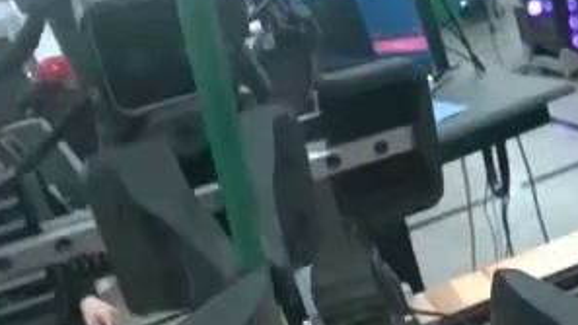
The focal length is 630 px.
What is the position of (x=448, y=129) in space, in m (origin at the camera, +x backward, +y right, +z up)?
(-1.050, 0.268, 0.055)

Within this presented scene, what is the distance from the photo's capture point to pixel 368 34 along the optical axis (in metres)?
1.021

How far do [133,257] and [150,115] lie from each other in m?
0.056

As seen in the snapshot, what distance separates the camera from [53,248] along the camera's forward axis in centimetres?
21.5

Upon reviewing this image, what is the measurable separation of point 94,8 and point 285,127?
0.249 ft

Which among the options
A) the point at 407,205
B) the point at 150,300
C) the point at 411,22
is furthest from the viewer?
the point at 411,22

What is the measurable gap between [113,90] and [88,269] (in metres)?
0.064

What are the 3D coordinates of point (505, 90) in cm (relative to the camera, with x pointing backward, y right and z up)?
(-116.6, 40.5, 13.4)

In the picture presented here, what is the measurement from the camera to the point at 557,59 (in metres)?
4.884

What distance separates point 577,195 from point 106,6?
10.201ft

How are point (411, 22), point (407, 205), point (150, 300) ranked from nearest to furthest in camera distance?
point (150, 300) → point (407, 205) → point (411, 22)

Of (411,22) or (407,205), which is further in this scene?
(411,22)

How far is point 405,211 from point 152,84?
11.1 centimetres

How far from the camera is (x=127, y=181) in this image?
201 millimetres

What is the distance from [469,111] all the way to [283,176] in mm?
954

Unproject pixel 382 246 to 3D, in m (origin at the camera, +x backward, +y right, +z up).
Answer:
(-1.080, 0.162, -0.145)

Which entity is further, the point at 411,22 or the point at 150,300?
the point at 411,22

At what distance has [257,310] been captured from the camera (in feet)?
0.292

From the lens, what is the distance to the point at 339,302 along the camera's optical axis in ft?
2.129

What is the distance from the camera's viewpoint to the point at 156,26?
227 mm

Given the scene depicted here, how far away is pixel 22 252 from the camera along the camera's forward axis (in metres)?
0.214

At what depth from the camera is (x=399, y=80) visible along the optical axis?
0.235 m
